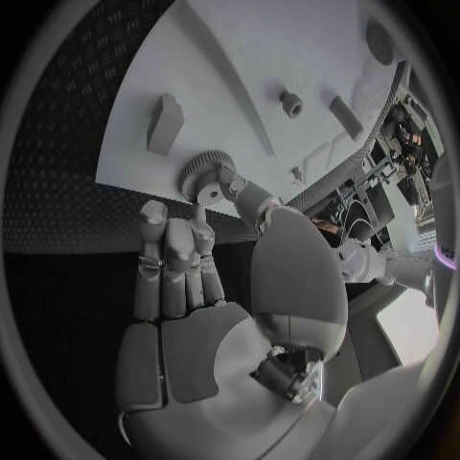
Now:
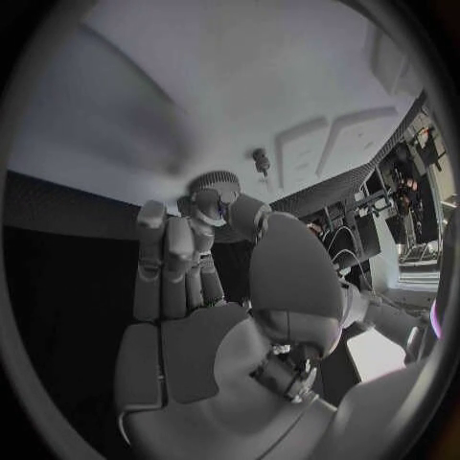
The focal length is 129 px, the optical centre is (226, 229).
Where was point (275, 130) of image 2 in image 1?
[304, 156]
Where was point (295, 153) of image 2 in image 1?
[313, 163]
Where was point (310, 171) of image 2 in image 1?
[321, 168]
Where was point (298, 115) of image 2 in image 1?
[314, 146]
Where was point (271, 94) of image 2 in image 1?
[304, 143]
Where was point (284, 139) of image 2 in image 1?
[308, 159]
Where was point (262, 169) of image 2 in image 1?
[298, 178]
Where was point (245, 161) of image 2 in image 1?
[287, 174]
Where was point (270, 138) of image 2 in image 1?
[301, 160]
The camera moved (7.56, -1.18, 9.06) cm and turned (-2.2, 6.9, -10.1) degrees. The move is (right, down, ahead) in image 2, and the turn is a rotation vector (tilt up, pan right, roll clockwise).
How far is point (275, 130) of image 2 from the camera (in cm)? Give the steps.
In image 1: (304, 156)
Lens distortion: too large to triangulate
Depth by eye: about 9.2 cm
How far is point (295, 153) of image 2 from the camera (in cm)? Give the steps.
In image 1: (313, 163)
Lens distortion: too large to triangulate
Depth by eye: about 11.6 cm
